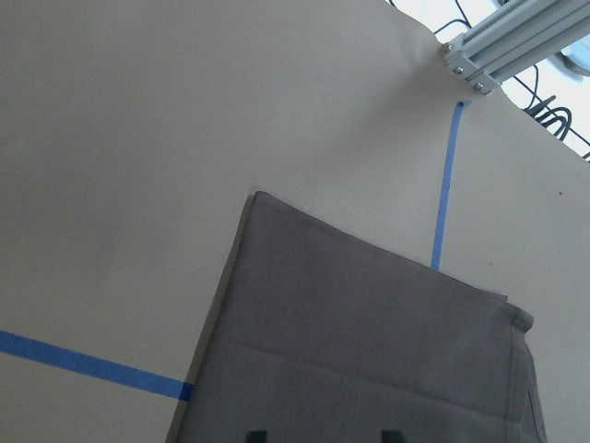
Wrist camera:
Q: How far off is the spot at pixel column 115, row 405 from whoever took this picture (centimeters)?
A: 24.1 centimeters.
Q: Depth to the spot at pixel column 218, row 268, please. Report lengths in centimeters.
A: 28.8 centimeters.
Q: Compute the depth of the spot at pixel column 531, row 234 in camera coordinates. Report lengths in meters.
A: 0.472 meters.
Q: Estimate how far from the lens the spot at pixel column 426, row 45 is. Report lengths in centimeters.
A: 45.2 centimeters.
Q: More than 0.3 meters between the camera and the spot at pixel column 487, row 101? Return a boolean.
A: True
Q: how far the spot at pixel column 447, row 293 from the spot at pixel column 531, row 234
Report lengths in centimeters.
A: 15.8 centimeters.
